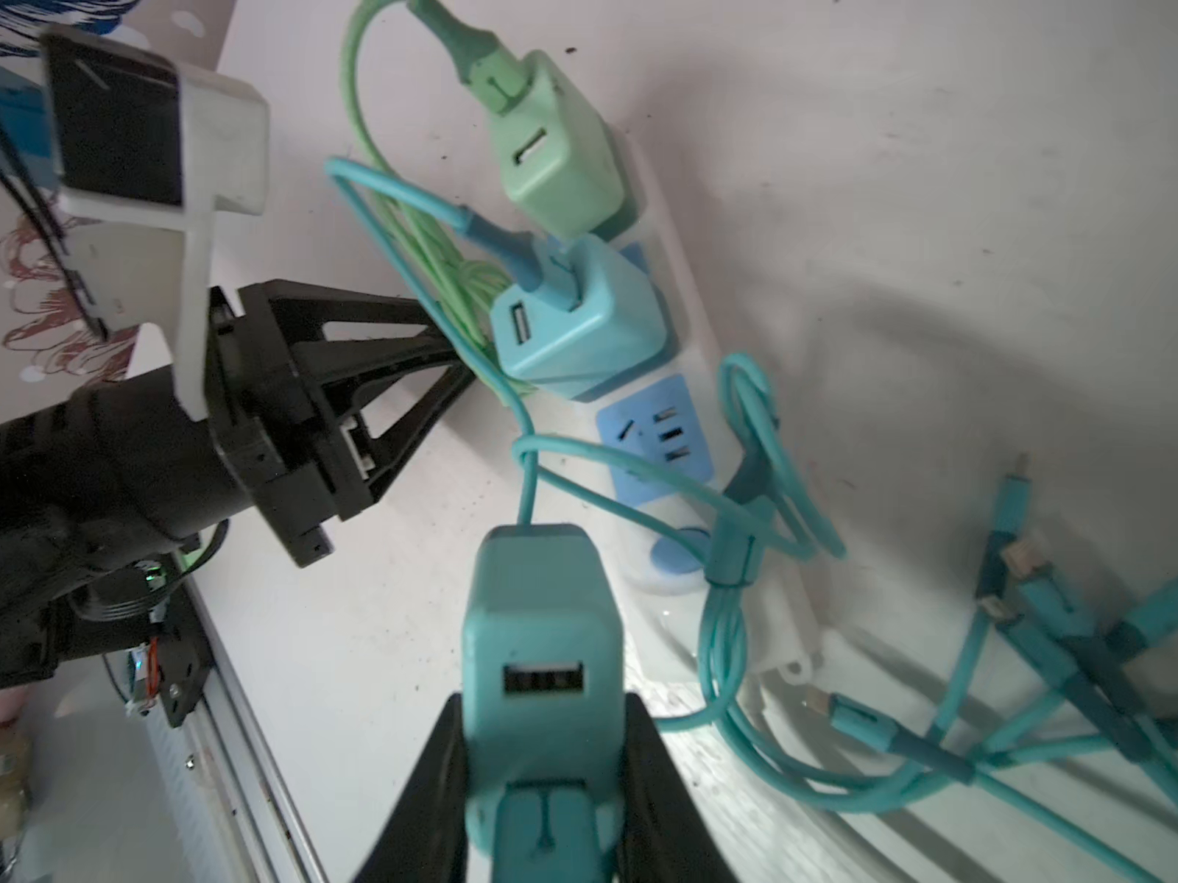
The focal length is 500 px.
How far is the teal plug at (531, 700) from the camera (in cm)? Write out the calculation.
Real size ≈ 2.5 cm
Edges: (463, 701), (624, 699)
Size in the image = √((624 − 463)² + (701 − 699)²) = 161 px
Distance from the camera = focal length × real size ÷ size in the image = 500 × 2.5 ÷ 161 = 7.8 cm
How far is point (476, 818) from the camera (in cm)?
7.6
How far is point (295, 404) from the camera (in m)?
0.164
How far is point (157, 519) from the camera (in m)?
0.167
